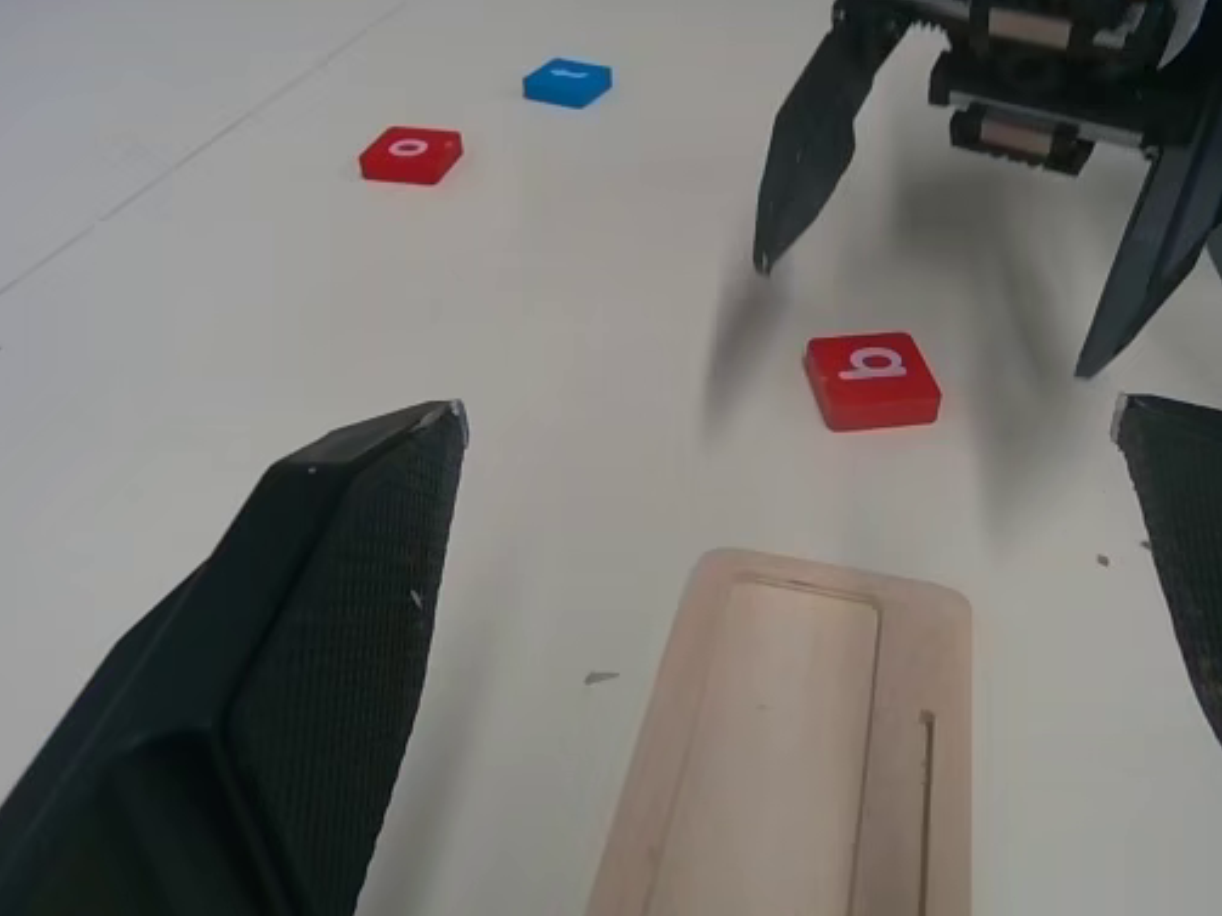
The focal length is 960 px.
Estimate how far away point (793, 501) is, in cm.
24.5
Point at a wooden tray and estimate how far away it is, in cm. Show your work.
Pixel: (800, 769)
Endpoints: (640, 736), (970, 736)
Span in the image = 970 - 640 = 330 px
True span ≈ 6.5 cm
Depth = focal length × true span / span in the image = 960 × 6.5 / 330 = 18.9 cm
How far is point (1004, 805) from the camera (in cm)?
17.7
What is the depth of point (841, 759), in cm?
18.6
